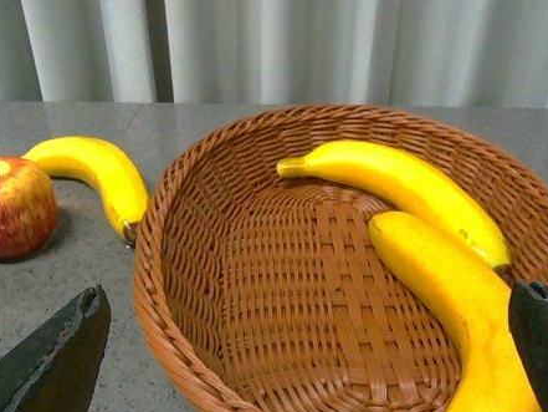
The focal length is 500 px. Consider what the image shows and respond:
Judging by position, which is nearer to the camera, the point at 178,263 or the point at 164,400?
the point at 164,400

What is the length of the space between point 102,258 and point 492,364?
10.33 inches

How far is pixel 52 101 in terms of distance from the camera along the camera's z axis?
62.5cm

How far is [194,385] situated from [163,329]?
3.4 centimetres

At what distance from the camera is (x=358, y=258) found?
0.349 m

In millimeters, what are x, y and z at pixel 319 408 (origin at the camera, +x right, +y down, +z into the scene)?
(23, 101, 251)

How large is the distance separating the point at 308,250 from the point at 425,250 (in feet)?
0.274

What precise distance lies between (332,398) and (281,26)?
1.503ft

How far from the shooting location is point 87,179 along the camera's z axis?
0.424 metres

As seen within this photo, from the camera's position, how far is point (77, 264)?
0.353 metres

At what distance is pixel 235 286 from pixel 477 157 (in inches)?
8.18

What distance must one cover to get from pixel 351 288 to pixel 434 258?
0.056 meters

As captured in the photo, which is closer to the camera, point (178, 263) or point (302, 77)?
point (178, 263)

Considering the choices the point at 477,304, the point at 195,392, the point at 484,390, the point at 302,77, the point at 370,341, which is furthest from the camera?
the point at 302,77

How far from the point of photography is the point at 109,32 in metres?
0.606

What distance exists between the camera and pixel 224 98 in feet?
2.204

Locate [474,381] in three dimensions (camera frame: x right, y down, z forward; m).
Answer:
(0.087, 0.076, 0.221)

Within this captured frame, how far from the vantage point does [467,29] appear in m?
0.605

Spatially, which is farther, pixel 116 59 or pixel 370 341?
pixel 116 59

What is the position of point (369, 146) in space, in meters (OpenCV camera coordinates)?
(0.079, -0.049, 0.410)

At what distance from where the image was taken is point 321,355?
278mm

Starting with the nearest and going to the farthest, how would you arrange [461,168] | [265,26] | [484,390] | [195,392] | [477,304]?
[195,392]
[484,390]
[477,304]
[461,168]
[265,26]

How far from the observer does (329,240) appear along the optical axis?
1.198ft
